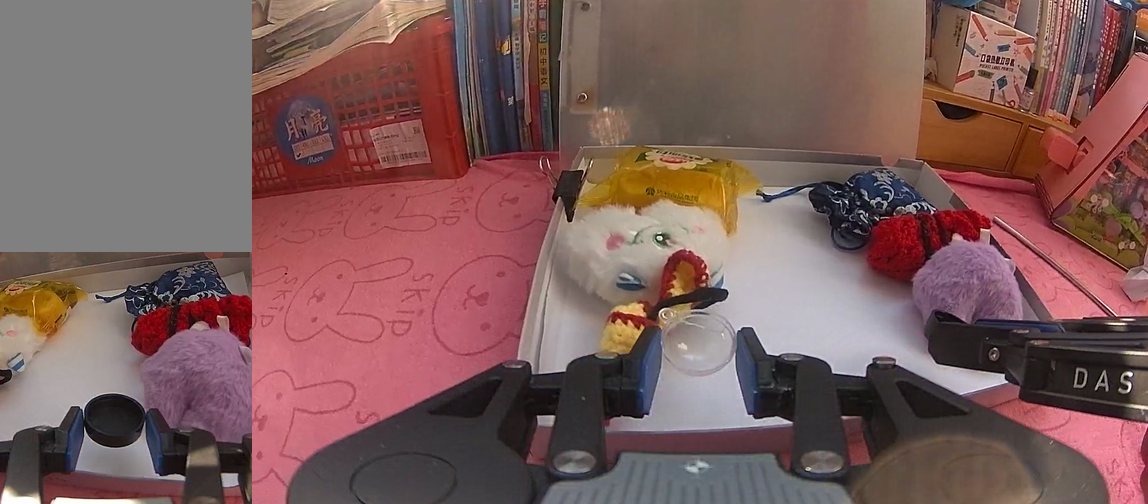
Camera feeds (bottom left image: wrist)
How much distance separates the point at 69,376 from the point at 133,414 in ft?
0.387

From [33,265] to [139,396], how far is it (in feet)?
0.774

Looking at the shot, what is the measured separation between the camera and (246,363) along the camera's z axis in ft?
0.568

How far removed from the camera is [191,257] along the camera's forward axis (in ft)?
0.953

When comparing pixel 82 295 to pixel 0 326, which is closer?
pixel 0 326

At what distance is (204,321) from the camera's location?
202mm

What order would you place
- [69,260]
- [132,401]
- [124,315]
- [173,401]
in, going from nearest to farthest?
[132,401], [173,401], [124,315], [69,260]

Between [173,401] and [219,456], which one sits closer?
[219,456]

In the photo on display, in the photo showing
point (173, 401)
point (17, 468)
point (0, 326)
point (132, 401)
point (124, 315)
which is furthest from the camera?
point (124, 315)

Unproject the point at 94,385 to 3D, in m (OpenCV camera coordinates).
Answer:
(-0.025, 0.006, 0.248)

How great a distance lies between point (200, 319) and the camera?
0.680 feet

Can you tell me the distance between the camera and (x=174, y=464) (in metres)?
0.096

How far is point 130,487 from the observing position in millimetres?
167

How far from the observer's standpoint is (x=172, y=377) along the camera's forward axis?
185 millimetres

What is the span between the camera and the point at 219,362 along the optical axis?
6.73 inches

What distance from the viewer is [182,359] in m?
0.181

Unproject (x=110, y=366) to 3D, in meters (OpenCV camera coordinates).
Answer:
(-0.012, -0.009, 0.257)

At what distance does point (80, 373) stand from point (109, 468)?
3.71 inches

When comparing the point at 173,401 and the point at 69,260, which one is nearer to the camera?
the point at 173,401

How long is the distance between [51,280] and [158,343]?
18.0 centimetres

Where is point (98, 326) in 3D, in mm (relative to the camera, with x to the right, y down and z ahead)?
(-26, -49, 298)

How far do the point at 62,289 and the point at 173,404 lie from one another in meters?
0.178
